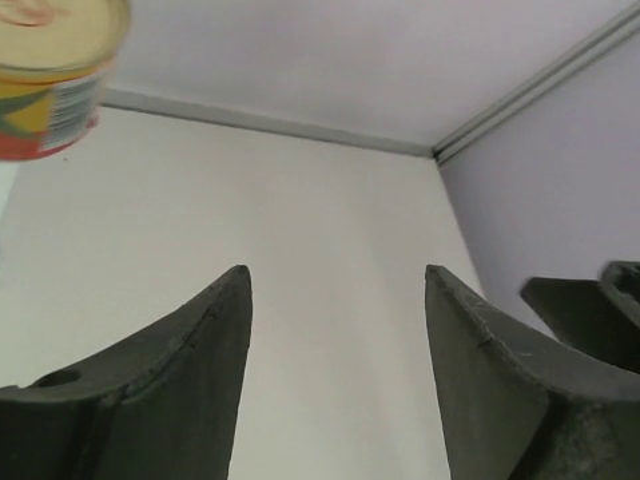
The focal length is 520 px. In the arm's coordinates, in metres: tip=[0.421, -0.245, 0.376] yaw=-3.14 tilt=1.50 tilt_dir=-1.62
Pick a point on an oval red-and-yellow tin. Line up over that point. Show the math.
Oval red-and-yellow tin: pixel (22, 10)
Where the gripper would land: (51, 459)
Error right in the image ≈ -0.098 m
Error up in the image ≈ 0.053 m
Image right, in the arm's axes = (cos(yaw), sin(yaw)) = (cos(-3.14), sin(-3.14)) = (-1.000, -0.002)
Image up, in the arm's axes = (-sin(yaw), cos(yaw)) = (0.002, -1.000)
Move = error right × image right + error up × image up = -0.098 × (-1.000, -0.002) + 0.053 × (0.002, -1.000) = (0.098, -0.053) m
New position = tip + move = (0.421, -0.245) + (0.098, -0.053) = (0.519, -0.298) m
Distance to move = √(0.098² + (-0.053)²) = 0.111 m
Lined up already (within 0.02 m)? 0.111 ≥ 0.02, so no
